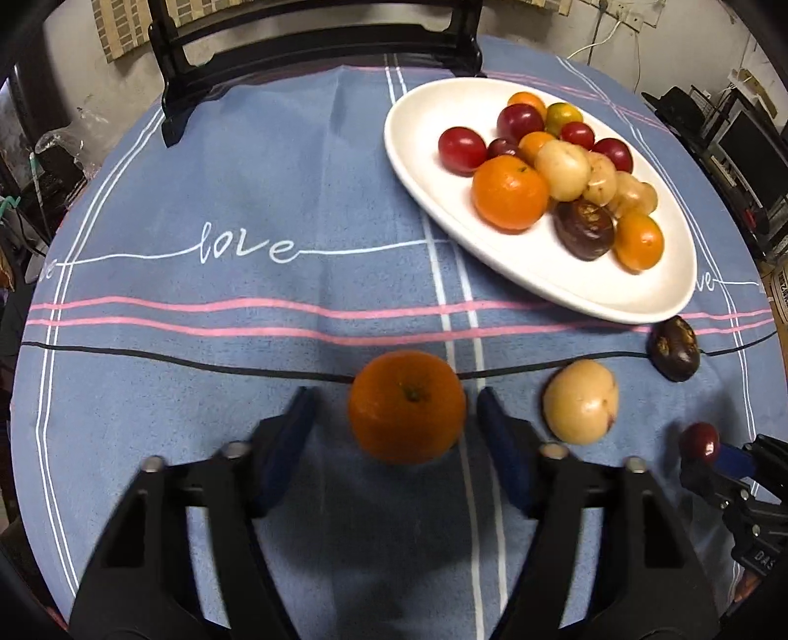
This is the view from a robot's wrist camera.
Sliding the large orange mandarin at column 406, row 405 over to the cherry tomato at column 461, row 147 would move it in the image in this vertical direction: up.
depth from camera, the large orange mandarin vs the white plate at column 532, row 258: closer
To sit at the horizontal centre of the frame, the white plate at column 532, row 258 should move left.
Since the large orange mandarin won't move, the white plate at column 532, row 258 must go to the left in the image to meet it.
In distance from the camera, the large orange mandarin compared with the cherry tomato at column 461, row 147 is closer.
